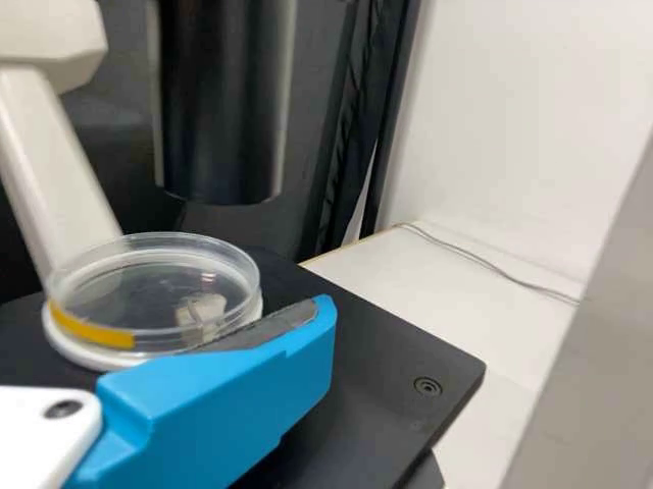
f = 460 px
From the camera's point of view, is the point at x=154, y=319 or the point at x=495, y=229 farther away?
point at x=495, y=229
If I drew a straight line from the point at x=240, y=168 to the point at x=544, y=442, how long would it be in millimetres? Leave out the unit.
116
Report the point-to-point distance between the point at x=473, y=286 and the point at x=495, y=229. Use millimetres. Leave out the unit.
165
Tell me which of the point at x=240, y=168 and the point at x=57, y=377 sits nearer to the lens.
point at x=240, y=168
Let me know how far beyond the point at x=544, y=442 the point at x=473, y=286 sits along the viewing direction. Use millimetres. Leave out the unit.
589
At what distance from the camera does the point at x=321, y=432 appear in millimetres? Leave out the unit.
176
